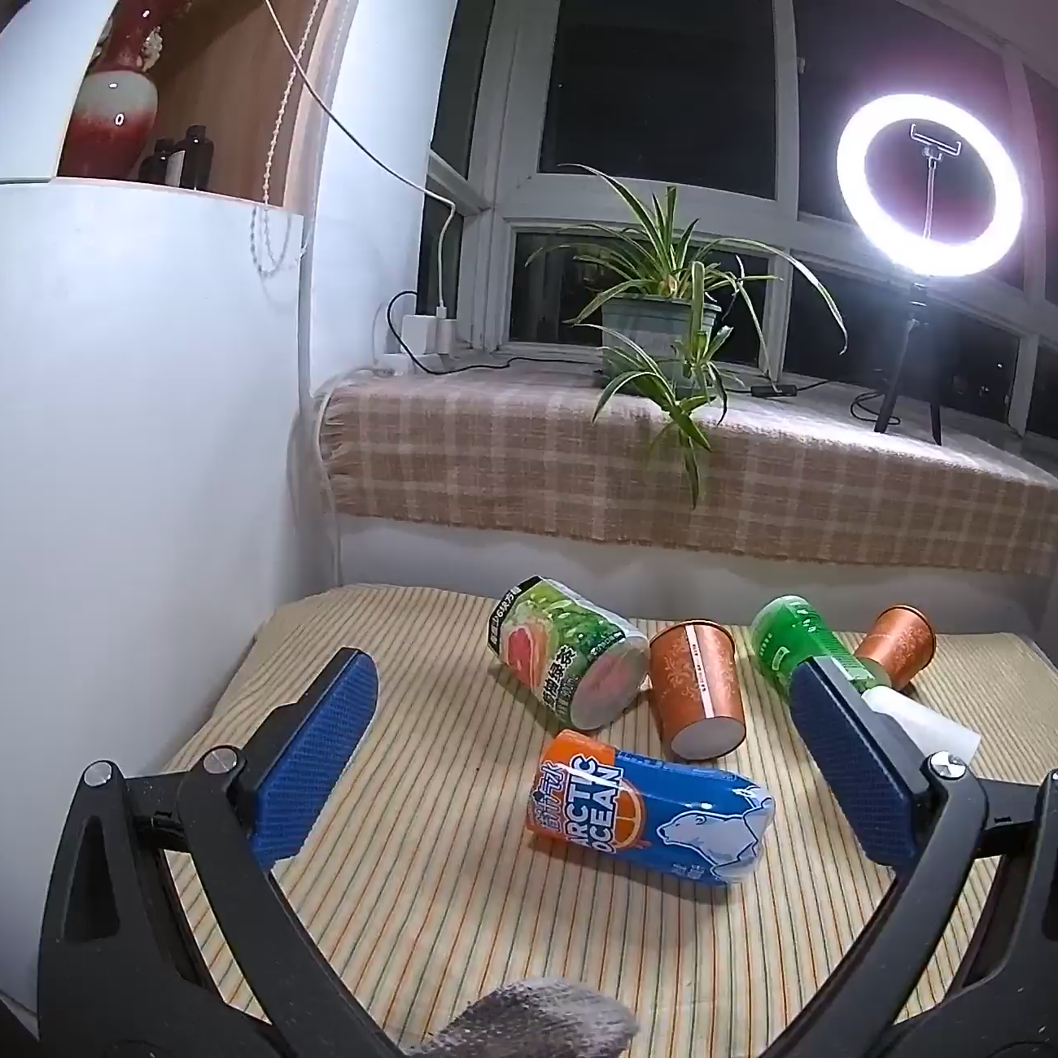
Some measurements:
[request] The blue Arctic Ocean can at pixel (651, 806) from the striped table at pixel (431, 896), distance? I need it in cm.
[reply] 13
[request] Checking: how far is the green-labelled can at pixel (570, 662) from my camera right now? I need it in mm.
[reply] 315
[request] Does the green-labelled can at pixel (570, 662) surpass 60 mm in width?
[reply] Yes
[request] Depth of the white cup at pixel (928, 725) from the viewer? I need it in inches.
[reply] 10
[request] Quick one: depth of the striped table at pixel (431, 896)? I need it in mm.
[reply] 204
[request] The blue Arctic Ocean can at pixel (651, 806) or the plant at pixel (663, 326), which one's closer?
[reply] blue Arctic Ocean can
